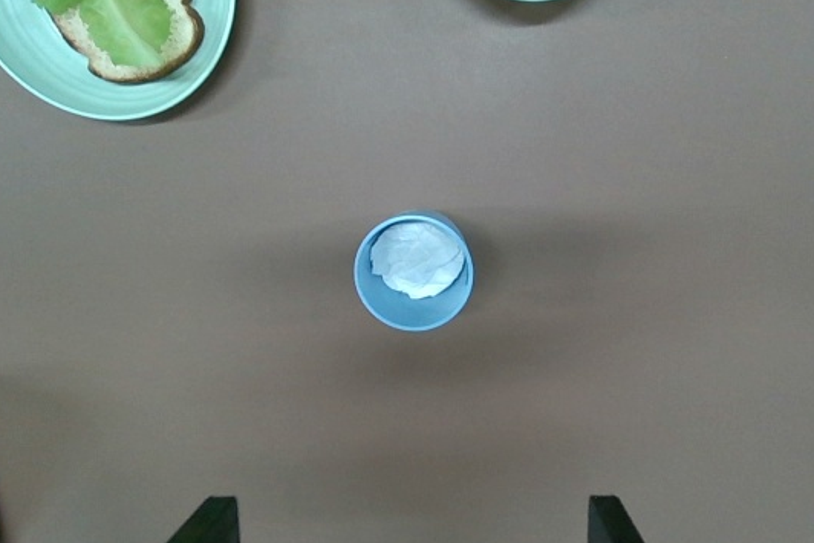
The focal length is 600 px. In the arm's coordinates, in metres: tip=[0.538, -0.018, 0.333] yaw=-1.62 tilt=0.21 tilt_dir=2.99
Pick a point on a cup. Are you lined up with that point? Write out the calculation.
Cup: pixel (415, 274)
Going straight down, the gripper lands at: (446, 256)
Offset right in the picture ≈ -0.023 m
Offset up in the picture ≈ -0.014 m
Picture right, in the arm's axes = (cos(yaw), sin(yaw)) = (cos(-1.62), sin(-1.62)) = (-0.049, -0.999)
Picture up, in the arm's axes = (-sin(yaw), cos(yaw)) = (0.999, -0.049)
Move = offset right × picture right + offset up × picture up = -0.023 × (-0.049, -0.999) + (-0.014) × (0.999, -0.049) = (-0.013, 0.024) m
Target = tip + move = (0.538, -0.018) + (-0.013, 0.024) = (0.525, 0.006) m
Distance to move = √((-0.013)² + 0.024²) = 0.027 m
Lined up (within 0.02 m)? 0.027 ≥ 0.02, so no
